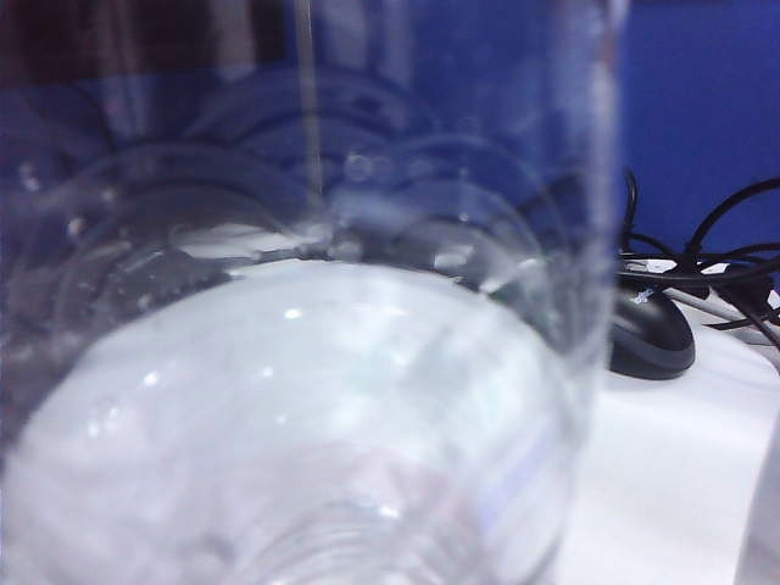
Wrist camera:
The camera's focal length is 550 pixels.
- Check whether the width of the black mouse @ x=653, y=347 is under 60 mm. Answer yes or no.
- Yes.
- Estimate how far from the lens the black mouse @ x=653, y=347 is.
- I'd say 10.4 in.
